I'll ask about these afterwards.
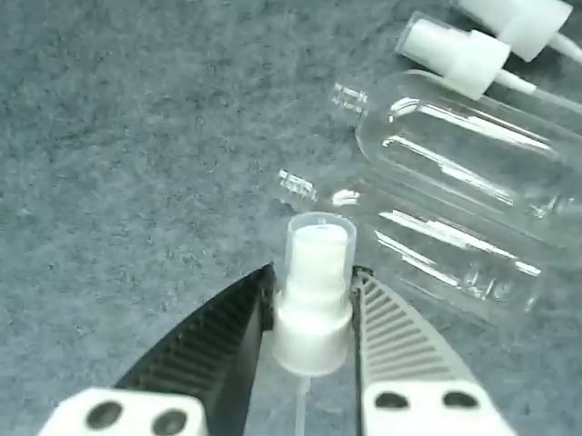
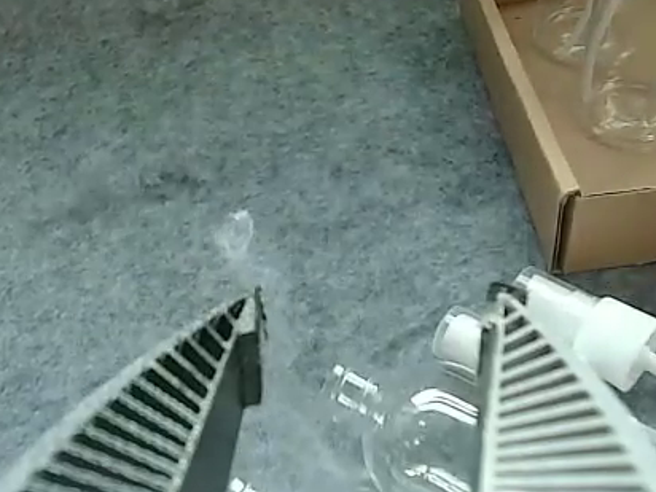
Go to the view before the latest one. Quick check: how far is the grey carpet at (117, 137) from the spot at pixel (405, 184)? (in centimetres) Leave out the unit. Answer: 14.9
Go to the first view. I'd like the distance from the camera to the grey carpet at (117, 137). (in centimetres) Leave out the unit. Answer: 21.6
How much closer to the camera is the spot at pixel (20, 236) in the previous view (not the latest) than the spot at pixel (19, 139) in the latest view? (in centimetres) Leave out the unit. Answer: 8.9
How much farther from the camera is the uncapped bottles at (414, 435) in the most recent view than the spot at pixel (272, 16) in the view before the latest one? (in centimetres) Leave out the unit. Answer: 3.0
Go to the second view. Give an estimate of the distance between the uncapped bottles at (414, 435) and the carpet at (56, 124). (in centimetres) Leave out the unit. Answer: 21.9
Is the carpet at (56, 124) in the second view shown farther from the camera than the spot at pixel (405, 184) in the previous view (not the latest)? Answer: yes
